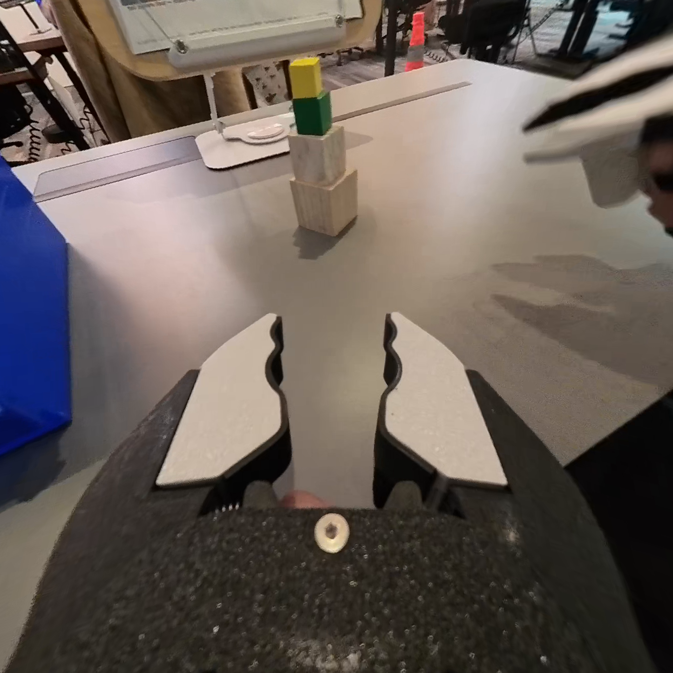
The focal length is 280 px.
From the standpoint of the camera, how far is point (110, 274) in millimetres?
297

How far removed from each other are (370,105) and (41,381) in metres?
0.658

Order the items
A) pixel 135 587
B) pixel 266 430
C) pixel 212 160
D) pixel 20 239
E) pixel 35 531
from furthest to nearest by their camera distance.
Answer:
pixel 212 160 → pixel 20 239 → pixel 35 531 → pixel 266 430 → pixel 135 587

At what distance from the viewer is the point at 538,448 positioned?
0.221 feet

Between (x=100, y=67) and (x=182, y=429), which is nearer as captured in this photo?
(x=182, y=429)

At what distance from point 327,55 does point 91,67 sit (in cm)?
427.8

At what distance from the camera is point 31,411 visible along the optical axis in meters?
0.166

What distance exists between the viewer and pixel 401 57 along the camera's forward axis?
371.5 centimetres

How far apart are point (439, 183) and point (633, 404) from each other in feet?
0.993

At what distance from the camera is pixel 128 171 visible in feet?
1.476

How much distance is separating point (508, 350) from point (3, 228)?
1.299 ft

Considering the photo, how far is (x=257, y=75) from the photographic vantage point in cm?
190.0

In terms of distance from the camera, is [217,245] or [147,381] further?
[217,245]

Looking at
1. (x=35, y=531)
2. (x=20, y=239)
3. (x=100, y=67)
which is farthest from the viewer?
(x=100, y=67)

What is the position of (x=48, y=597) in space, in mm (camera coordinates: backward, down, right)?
(-45, 41, -46)

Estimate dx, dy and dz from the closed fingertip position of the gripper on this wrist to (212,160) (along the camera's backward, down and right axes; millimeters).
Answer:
(-297, -265, -192)

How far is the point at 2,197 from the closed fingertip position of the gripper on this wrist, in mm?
316

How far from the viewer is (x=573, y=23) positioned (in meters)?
2.904

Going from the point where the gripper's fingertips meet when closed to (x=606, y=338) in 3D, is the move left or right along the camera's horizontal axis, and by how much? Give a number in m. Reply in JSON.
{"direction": "right", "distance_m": 0.200}

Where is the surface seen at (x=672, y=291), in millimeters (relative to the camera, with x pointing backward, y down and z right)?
(-229, -36, 272)

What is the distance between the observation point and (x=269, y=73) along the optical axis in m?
1.906

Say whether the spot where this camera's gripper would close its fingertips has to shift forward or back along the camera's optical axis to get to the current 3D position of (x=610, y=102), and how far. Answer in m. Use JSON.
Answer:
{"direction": "forward", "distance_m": 0.041}

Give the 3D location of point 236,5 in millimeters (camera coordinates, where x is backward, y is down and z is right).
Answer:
(-319, -374, -113)

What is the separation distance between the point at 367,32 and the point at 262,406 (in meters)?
0.519

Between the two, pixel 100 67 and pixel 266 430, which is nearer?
pixel 266 430

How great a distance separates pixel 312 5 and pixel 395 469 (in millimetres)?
513

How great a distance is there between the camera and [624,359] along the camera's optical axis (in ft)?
0.646
